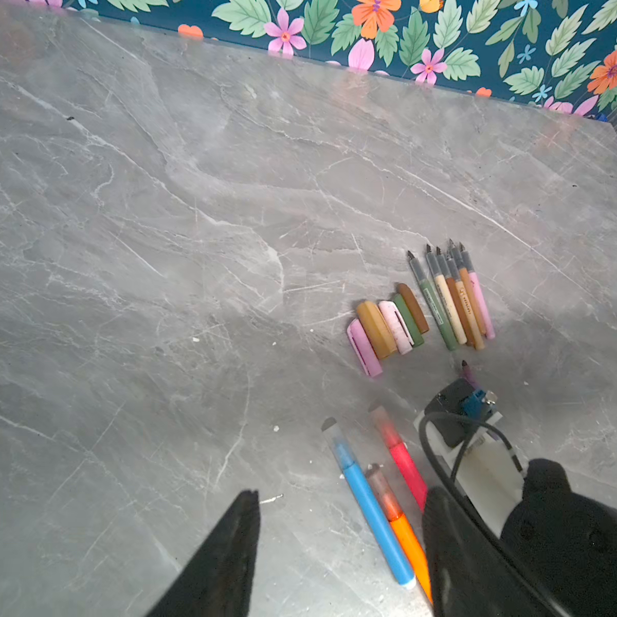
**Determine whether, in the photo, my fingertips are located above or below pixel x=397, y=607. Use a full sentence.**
In the photo, the fingertips are above pixel x=397, y=607.

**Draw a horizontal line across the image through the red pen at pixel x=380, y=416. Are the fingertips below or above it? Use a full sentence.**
In the image, the fingertips are below the red pen at pixel x=380, y=416.

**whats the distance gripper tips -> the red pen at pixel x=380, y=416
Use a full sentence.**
The red pen at pixel x=380, y=416 lies roughly 0.248 m from the fingertips.

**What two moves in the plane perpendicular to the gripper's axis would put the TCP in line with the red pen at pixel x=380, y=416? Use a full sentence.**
To line the gripper up with the red pen at pixel x=380, y=416 in its own frame, it should move 0.038 m to the right and 0.147 m down.

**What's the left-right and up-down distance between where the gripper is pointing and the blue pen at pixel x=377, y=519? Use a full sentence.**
For a straight-on approach to the blue pen at pixel x=377, y=519, shift the end effector 0.029 m to the right and 0.185 m down.

